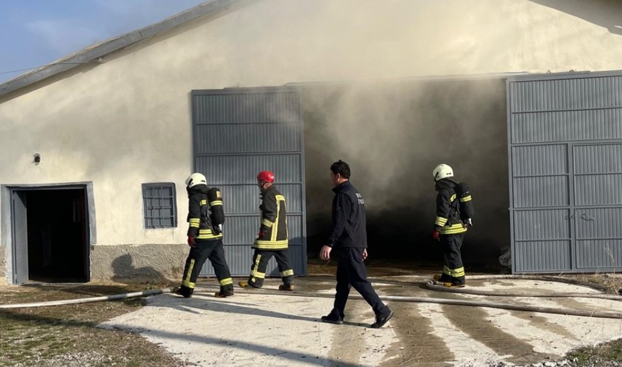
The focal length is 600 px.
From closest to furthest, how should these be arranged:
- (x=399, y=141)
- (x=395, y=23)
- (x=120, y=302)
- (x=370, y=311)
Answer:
1. (x=370, y=311)
2. (x=120, y=302)
3. (x=395, y=23)
4. (x=399, y=141)

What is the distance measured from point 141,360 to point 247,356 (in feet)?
3.13

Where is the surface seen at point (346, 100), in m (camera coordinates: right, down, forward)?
(0.66, -1.54, 11.28)

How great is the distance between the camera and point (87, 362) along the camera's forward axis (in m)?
5.35

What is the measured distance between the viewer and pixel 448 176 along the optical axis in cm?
812

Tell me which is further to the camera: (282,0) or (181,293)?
(282,0)

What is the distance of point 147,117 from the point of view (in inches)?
397

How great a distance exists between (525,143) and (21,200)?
8.66 meters

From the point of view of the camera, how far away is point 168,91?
10.1 meters

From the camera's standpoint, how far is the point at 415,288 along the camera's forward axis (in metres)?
8.59

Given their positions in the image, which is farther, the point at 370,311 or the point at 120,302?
the point at 120,302

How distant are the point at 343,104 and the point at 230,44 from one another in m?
2.54

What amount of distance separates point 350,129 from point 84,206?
17.5 feet

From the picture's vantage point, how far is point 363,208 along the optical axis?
20.0 feet

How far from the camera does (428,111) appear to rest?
1236 centimetres

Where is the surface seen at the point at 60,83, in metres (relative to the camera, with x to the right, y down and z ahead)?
(-4.16, -1.65, 10.14)

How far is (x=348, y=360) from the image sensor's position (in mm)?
4951

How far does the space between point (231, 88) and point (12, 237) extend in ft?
14.9

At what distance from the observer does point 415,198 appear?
1533cm

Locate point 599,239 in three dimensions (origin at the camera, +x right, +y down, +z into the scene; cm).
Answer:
(458, 89, 938)

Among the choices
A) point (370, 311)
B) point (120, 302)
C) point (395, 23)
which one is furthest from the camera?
point (395, 23)

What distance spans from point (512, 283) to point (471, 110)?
456 cm
